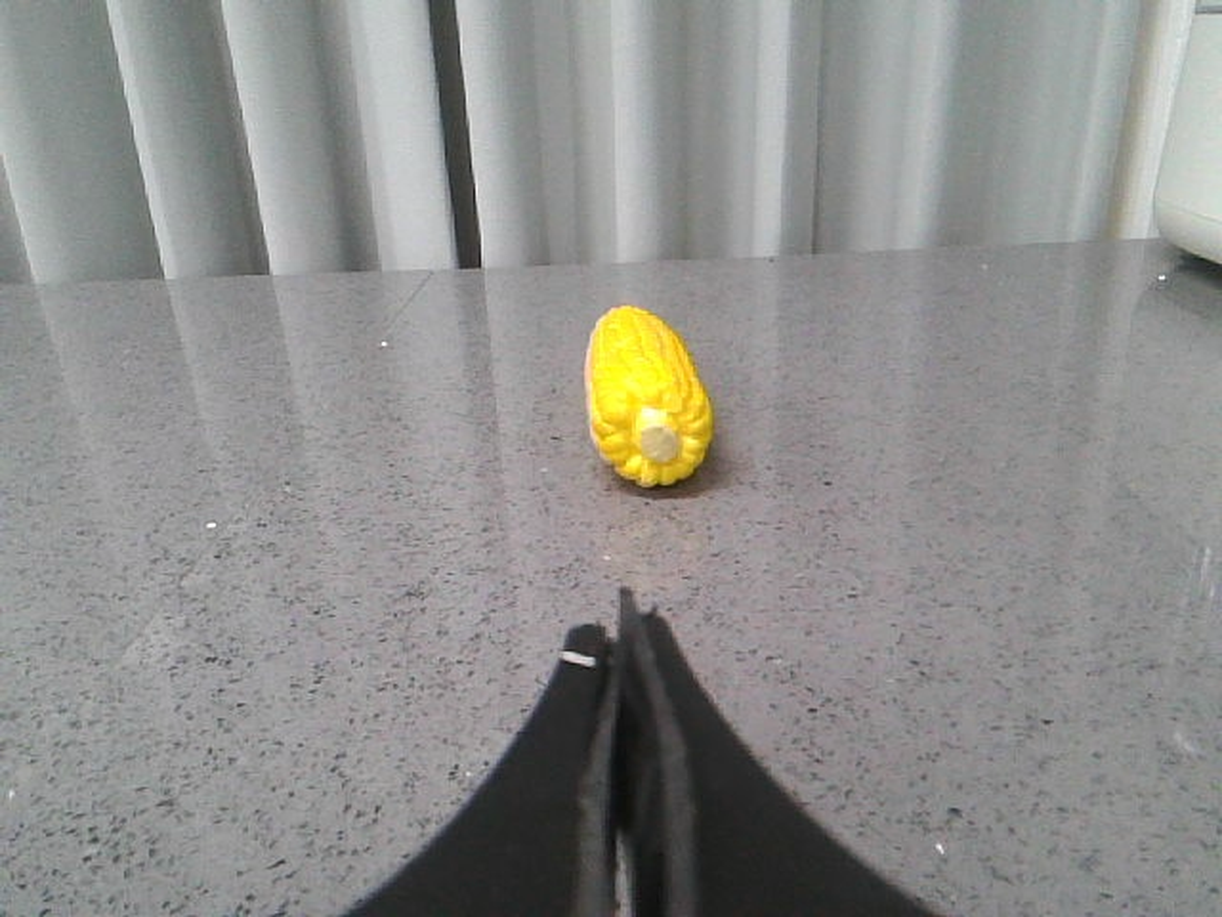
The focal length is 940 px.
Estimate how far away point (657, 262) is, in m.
0.758
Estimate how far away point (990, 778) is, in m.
0.227
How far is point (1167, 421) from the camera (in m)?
0.419
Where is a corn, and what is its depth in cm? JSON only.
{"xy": [648, 396], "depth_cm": 36.0}
